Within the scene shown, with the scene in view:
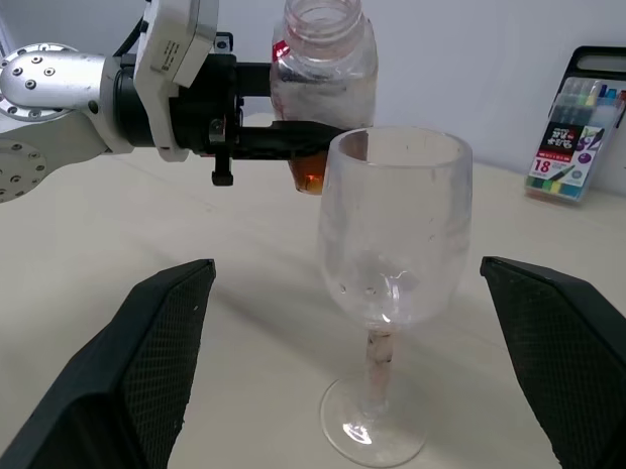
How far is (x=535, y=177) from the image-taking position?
1.768 feet

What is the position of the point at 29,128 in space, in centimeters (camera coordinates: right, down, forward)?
(-16.2, -6.1, 22.4)

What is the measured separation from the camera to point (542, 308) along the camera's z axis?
78 millimetres

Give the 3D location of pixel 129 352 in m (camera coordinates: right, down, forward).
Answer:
(-0.028, 0.018, 0.061)

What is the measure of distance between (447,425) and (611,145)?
1.684 ft

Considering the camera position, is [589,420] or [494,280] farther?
[494,280]

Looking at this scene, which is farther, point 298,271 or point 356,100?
point 298,271

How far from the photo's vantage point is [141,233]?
433 mm

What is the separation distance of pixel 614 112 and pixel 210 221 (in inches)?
20.64

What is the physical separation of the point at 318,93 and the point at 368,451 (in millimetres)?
205

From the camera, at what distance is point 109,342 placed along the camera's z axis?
6.3cm

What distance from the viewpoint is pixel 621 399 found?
0.062 metres

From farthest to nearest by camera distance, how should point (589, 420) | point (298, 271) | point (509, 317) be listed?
point (298, 271) → point (509, 317) → point (589, 420)

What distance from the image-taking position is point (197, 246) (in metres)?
0.409

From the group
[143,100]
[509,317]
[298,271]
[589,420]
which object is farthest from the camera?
[298,271]

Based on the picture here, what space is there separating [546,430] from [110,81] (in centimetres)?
26.6

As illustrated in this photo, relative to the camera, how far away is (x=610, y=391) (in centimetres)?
6.1

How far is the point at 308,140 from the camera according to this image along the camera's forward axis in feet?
0.781

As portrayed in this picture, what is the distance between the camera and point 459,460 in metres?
0.216

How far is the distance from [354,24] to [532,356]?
19.2 cm

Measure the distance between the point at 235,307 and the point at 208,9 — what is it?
218 mm

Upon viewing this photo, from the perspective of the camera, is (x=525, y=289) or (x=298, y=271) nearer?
(x=525, y=289)

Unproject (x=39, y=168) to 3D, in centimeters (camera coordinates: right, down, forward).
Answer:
(-17.2, -4.1, 24.7)
